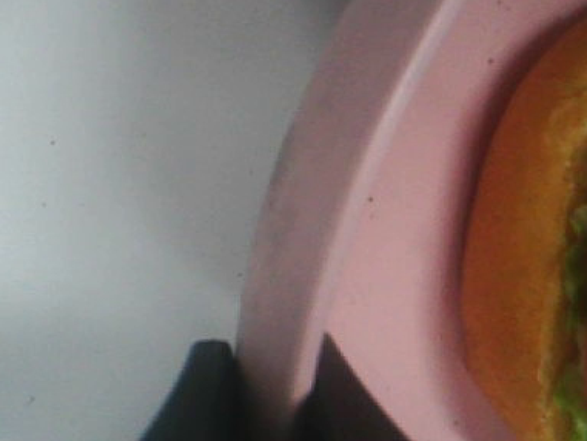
Check which of the plate at [399, 205] and the spot at [219, 31] is farther from the camera. spot at [219, 31]
which is nearer, the spot at [102, 145] or the spot at [302, 373] spot at [302, 373]
Depth of the spot at [13, 369] from the viewer? Report lengths in centimeters. Leave out the unit. 21.0
Given 30cm, is the spot at [97, 224] nearer the camera than that? Answer yes or no. yes
